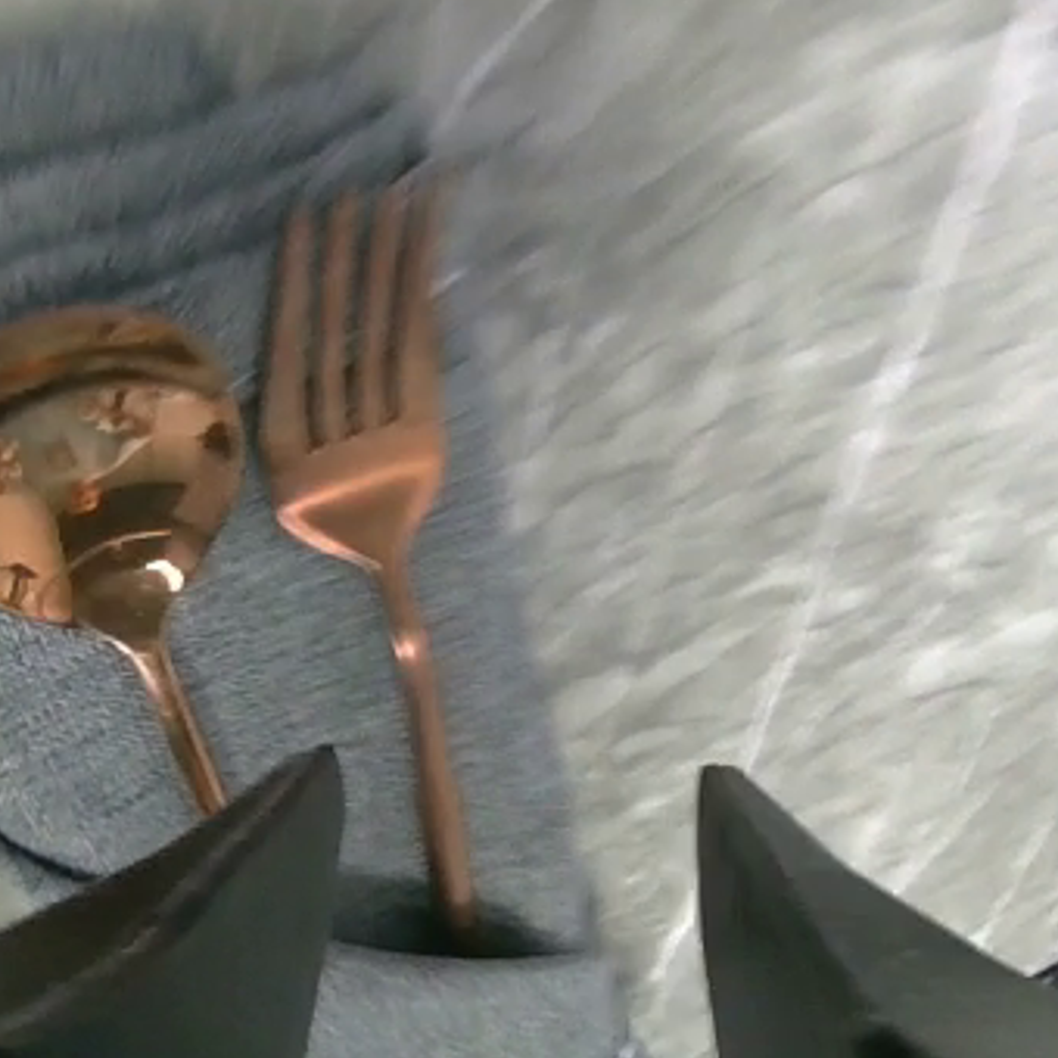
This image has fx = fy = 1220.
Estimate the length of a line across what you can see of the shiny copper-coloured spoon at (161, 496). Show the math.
True size ≈ 3.5 cm
Opposite edges: (47, 621), (238, 412)
Size in the image = √((238 − 47)² + (621 − 412)²) = 283 px
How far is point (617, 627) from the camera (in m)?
0.24
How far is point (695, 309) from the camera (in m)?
0.21
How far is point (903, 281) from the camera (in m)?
0.22
